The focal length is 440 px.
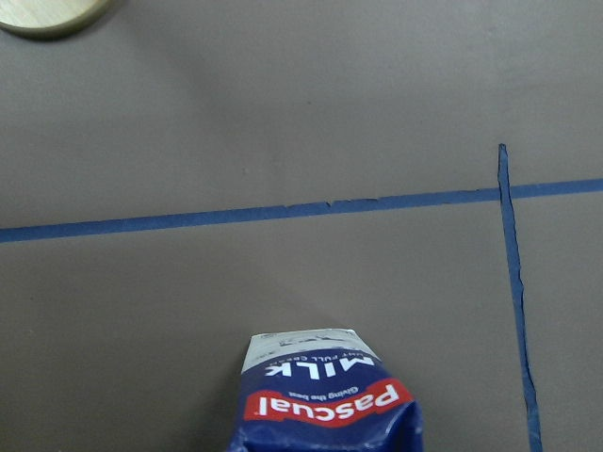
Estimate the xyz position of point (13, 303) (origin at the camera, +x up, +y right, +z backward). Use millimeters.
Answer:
(-54, -206, -312)

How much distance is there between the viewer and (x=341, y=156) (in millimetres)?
329

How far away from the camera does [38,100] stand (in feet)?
1.056

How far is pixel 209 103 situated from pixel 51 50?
0.124 metres

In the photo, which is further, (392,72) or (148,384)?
(392,72)

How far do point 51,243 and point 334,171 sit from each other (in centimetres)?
21.3

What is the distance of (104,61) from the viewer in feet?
1.069

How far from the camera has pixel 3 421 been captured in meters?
0.306

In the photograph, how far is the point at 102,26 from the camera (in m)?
0.328

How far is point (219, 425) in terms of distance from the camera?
12.30 inches

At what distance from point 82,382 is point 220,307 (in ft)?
0.360

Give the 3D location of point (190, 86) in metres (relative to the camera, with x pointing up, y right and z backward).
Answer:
(0.107, -0.083, -0.328)

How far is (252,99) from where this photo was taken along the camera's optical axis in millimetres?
329

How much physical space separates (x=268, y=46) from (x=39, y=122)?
17.9 centimetres

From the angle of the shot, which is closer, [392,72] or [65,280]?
[65,280]

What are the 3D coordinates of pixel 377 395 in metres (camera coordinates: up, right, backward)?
(-0.060, 0.027, -0.158)

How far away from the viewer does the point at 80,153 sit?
0.321 metres

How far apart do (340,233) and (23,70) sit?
0.867 feet

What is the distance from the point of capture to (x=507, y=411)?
1.054 ft

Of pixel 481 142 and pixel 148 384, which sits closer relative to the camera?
pixel 148 384

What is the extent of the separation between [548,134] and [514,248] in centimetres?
9.3
